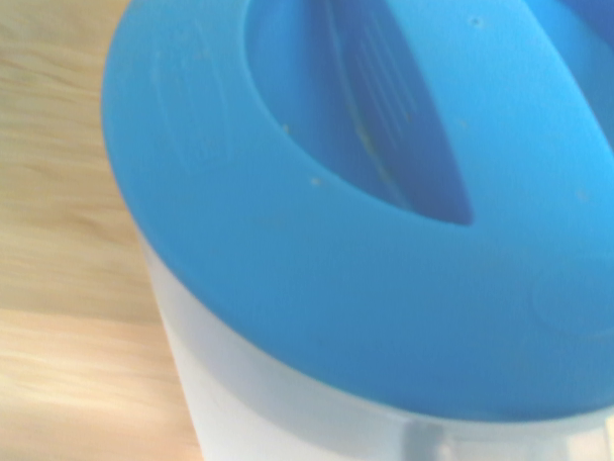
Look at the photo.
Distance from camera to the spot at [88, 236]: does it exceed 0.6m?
no
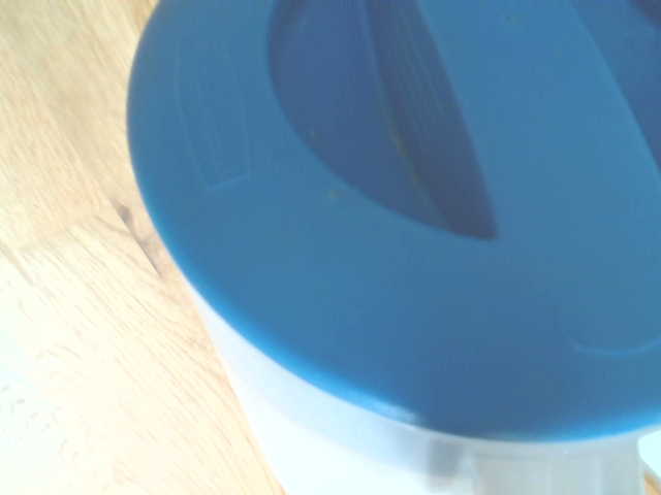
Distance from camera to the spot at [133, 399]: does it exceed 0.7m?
no
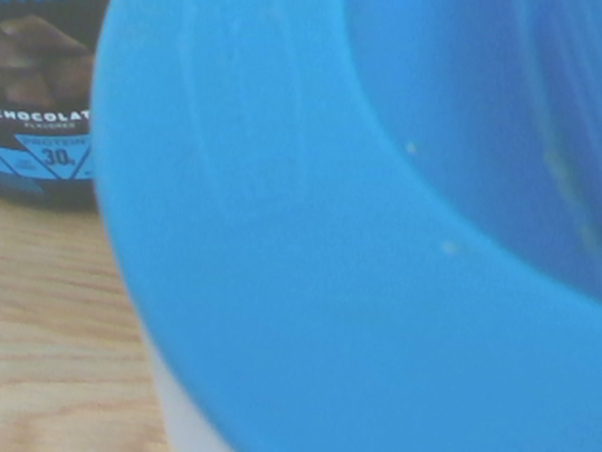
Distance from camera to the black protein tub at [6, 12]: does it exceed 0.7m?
no
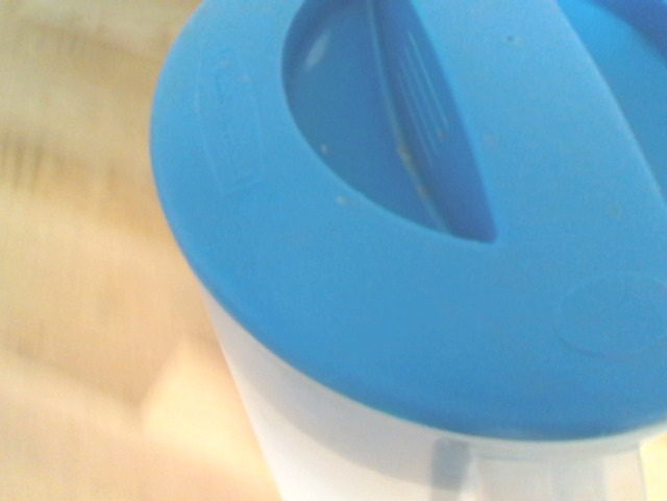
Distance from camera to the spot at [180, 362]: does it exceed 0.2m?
yes
